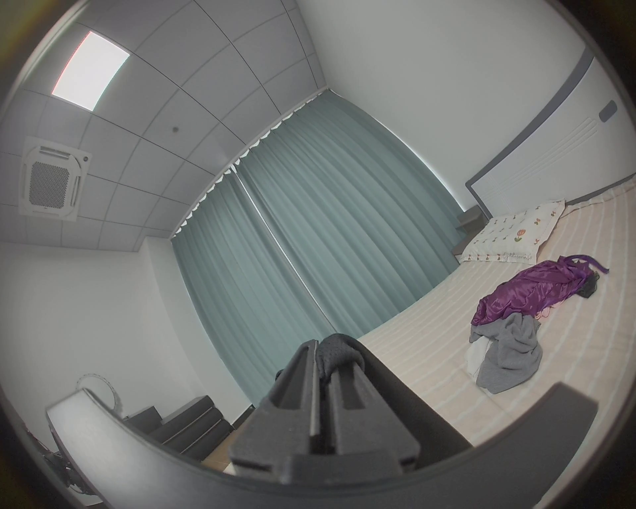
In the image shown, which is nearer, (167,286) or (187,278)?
(167,286)

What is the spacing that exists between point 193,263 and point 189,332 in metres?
0.964

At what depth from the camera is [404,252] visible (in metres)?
1.449

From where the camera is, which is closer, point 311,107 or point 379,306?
point 379,306

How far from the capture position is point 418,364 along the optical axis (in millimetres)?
532

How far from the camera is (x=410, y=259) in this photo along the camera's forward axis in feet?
4.699

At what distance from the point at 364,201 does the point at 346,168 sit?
40.3 centimetres

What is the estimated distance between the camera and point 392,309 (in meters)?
1.449

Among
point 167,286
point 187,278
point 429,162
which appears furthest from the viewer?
point 187,278

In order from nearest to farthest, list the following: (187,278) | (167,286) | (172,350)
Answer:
(172,350) → (167,286) → (187,278)

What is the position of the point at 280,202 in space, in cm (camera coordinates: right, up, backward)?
(-40.3, 56.0, -179.3)

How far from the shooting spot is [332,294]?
1.602 meters

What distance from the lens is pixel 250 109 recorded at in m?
1.518

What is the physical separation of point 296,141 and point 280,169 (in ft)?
1.328

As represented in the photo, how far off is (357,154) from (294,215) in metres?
0.920

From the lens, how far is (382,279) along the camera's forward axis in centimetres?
148.9

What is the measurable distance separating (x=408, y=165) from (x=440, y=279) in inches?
44.62

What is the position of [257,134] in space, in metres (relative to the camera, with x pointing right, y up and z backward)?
(-0.778, 1.569, -1.882)

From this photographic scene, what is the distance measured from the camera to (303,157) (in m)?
1.756

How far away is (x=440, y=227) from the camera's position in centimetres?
137.8

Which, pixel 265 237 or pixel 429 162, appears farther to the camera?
pixel 265 237

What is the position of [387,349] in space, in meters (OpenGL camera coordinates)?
(0.368, -0.500, -0.797)

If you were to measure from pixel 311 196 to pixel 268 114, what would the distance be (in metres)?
1.260
